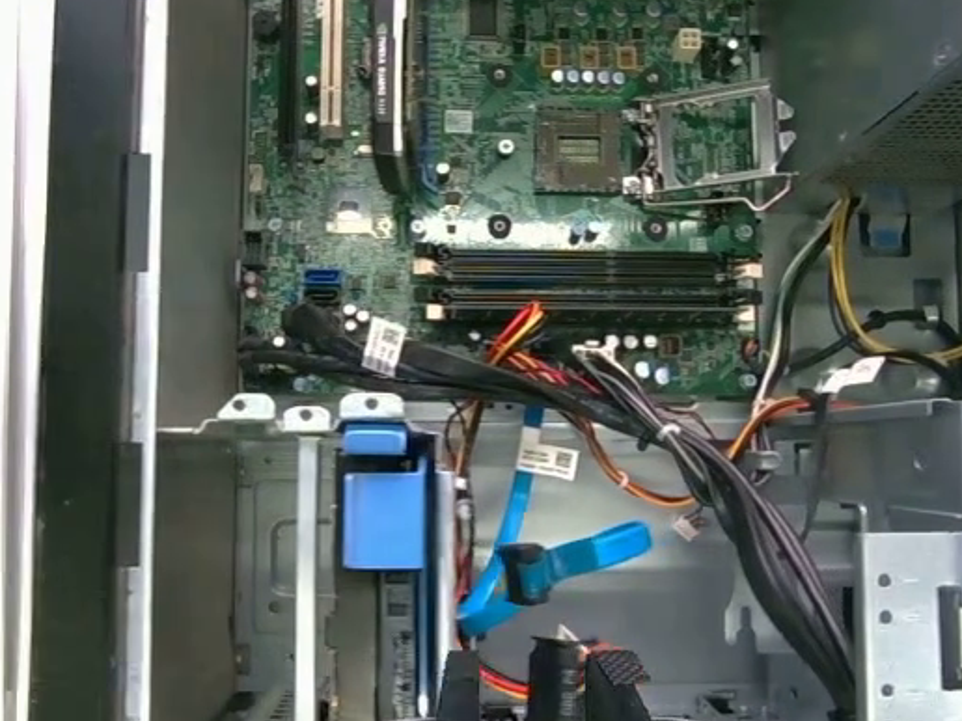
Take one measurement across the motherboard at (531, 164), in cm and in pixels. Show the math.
True size ≈ 24.0 cm
Edge pixels: (249, 154), (769, 173)
Size in the image = sqrt((769 - 249)^2 + (173 - 154)^2) = 520 px
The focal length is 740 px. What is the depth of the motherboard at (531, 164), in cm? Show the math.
Depth = focal length * true size / size in the image = 740 * 24.0 / 520 = 34.2 cm
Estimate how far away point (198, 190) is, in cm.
27.4
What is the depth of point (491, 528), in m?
0.35
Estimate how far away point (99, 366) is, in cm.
18.4
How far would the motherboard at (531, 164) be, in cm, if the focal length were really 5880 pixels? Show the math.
Depth = focal length * true size / size in the image = 5880 * 24.0 / 520 = 271.4 cm
